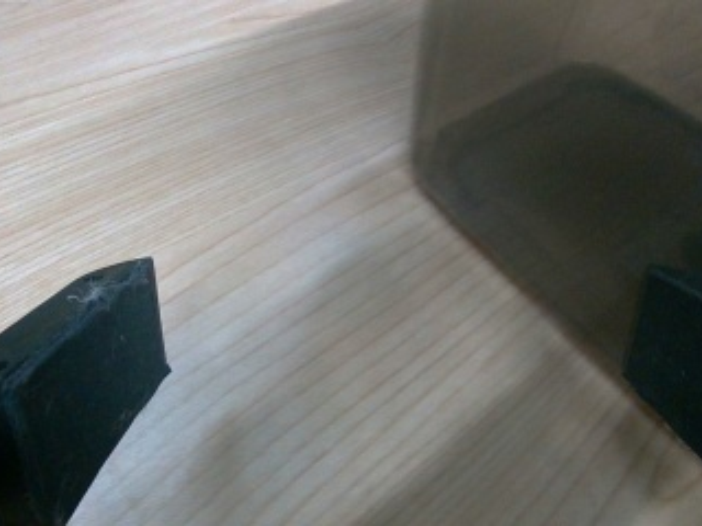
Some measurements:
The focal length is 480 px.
camera to the smoky translucent box wall seen at x=606, y=165 distance pls
No need to be exact. I'd say 0.18 m.
Can you tell how far the spot at x=301, y=275 is from the camera? No need to be exact. 0.14 m from the camera.
So how far away from us is the spot at x=492, y=233 in this picture? No need to be exact. 0.16 m or so.
What distance is the spot at x=376, y=325 from the camera at? No need to be exact. 0.13 m or so.
Please tell me the depth of the spot at x=599, y=154 as seen from the camera. No need to be exact. Somewhere near 0.18 m.
Which one is more distant from the lens: the spot at x=312, y=417 or the spot at x=573, y=31? It's the spot at x=573, y=31.
distance from the spot at x=301, y=275 to the smoky translucent box wall seen at x=606, y=165? No need to be exact. Roughly 0.12 m in a straight line.
Less than 0.1 m from the camera: is that where the spot at x=474, y=242 is? Reply YES or NO. NO
